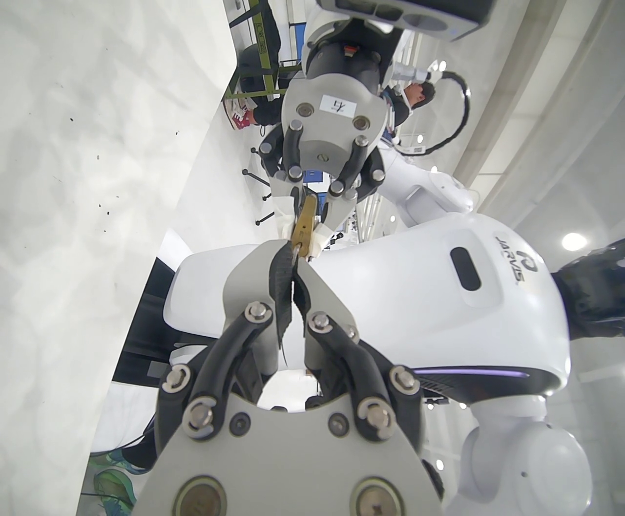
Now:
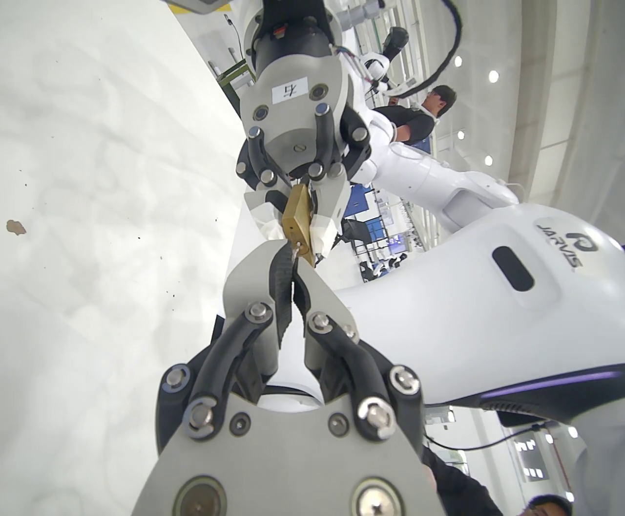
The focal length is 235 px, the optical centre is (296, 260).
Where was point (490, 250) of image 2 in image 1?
[449, 248]
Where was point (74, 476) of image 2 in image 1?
out of view
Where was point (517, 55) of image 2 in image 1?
[493, 82]
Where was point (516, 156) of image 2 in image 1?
[456, 174]
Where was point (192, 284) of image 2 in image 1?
[133, 206]
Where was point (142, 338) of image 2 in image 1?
[56, 262]
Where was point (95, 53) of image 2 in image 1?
out of view
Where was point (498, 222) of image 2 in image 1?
[463, 225]
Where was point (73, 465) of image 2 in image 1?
out of view
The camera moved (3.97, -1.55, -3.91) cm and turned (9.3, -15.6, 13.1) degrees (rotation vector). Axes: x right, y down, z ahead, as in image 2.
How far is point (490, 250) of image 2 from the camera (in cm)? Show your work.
Same point in image 1: (449, 248)
Lens distortion: too large to triangulate
Depth by eye ≈ 30.5 cm
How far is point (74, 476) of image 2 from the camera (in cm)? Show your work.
Same point in image 1: out of view, so can't triangulate
Depth by eye ≈ 15.7 cm
